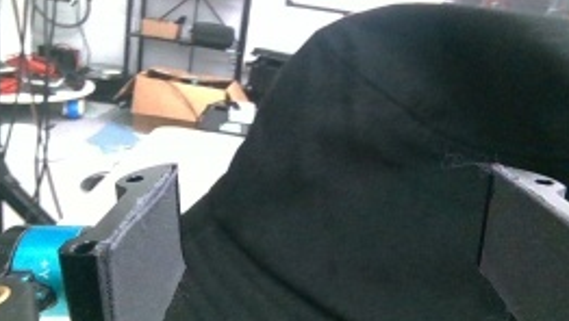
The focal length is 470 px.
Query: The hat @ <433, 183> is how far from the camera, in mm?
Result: About 174mm
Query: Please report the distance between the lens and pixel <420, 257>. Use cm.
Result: About 17.1cm
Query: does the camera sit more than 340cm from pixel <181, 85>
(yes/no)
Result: No
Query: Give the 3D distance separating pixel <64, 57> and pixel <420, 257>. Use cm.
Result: About 314.6cm
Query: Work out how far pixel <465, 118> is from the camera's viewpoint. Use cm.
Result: About 16.9cm
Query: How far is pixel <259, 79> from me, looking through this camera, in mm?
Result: About 2929mm
